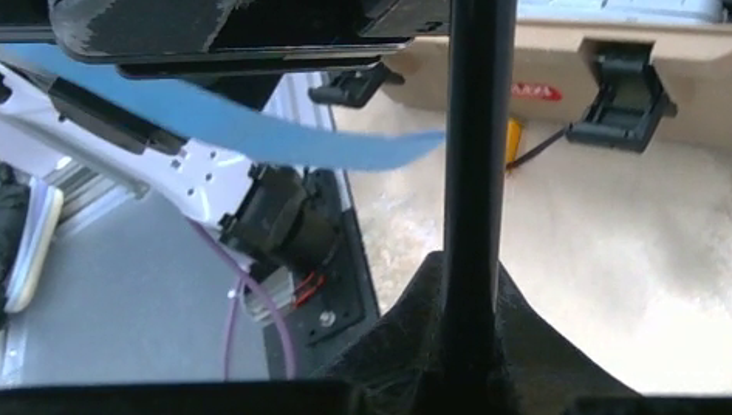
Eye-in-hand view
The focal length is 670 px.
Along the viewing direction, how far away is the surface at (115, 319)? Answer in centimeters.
It's about 87 centimeters away.
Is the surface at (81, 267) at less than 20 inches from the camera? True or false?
False.
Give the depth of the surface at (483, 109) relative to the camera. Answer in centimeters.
The surface at (483, 109) sits about 8 centimeters away.
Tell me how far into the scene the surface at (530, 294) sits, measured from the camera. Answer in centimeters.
Maybe 56 centimeters.
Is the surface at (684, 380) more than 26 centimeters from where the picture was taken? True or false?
True.
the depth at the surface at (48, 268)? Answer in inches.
Around 40 inches.
